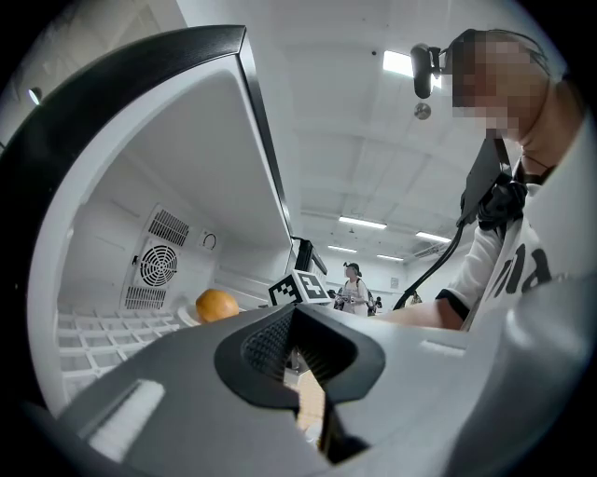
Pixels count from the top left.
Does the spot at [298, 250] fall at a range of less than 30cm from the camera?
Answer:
no
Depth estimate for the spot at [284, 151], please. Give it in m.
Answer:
It's 2.246m away.
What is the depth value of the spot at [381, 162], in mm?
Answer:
2496mm or so.
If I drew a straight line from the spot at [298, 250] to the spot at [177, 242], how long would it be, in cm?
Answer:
Close to 29.6cm.
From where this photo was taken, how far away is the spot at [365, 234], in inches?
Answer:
It's about 199.6in away.
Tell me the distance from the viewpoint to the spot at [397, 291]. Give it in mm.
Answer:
5445mm or so.
